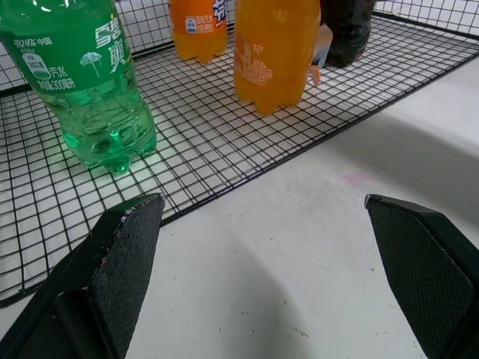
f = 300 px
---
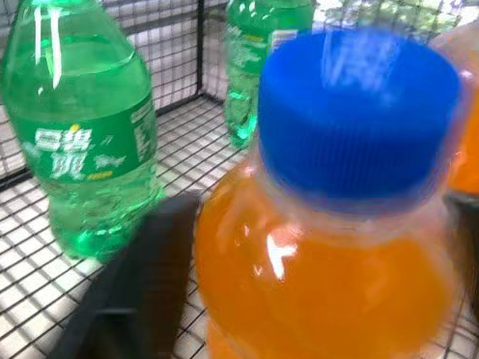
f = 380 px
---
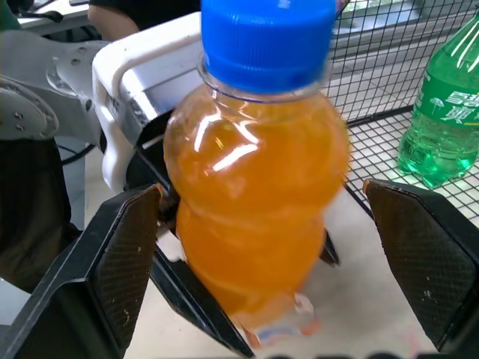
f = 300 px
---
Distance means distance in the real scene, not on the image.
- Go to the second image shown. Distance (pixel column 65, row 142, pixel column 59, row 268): 4 inches
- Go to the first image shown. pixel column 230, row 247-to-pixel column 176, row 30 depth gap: 6 inches
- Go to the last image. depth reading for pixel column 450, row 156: 9 inches
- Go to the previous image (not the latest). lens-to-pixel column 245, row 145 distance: 12 inches
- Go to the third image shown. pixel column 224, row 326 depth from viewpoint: 4 inches
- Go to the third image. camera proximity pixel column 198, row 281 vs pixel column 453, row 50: pixel column 198, row 281
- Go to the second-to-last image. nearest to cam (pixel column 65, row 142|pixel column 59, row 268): pixel column 65, row 142
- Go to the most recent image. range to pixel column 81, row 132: 7 inches
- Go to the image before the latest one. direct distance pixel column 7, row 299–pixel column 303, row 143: 8 inches
